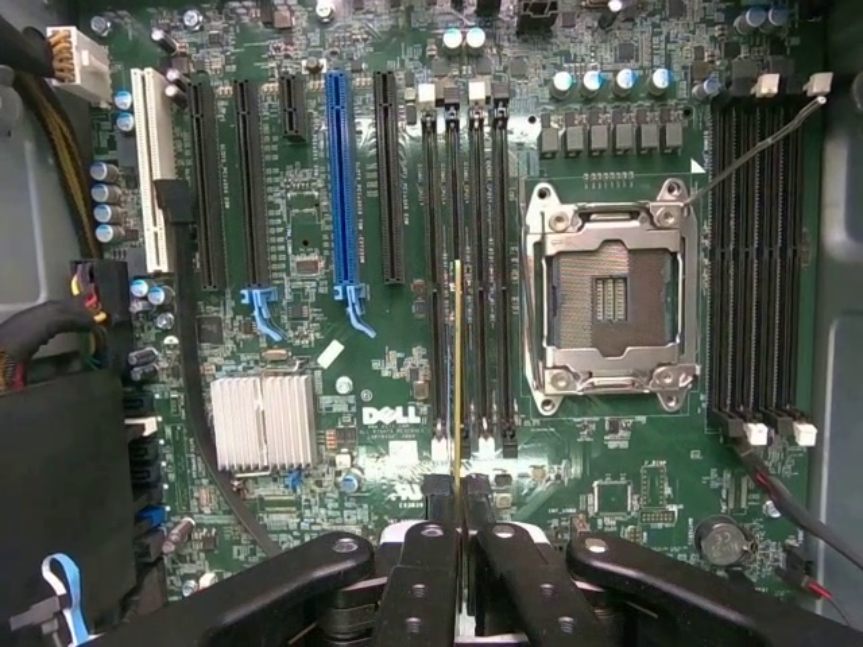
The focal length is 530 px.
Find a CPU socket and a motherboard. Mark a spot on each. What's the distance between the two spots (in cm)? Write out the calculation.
CPU socket: at (610, 282), depth ≈ 23.3 cm
Motherboard: at (472, 263), depth ≈ 23.5 cm
Difference in the image plane ≈ 6.1 cm
Depth difference = 23.5 - 23.3 = 0.2 cm
Straight-line distance = sqrt(difference in the image plane^2 + depth difference^2) = sqrt(6.1^2 + 0.2^2) = 6.1 cm
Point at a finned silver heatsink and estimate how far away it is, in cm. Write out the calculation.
Pixel: (262, 414)
Opposite edges: (214, 425), (313, 419)
Apparent size = sqrt((313 - 214)^2 + (425 - 419)^2) = 99 px
True size ≈ 4.5 cm
Distance = focal length * true size / apparent size = 530 * 4.5 / 99 = 24.1 cm
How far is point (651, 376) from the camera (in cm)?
23.4
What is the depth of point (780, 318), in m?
0.23
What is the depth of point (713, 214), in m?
0.23
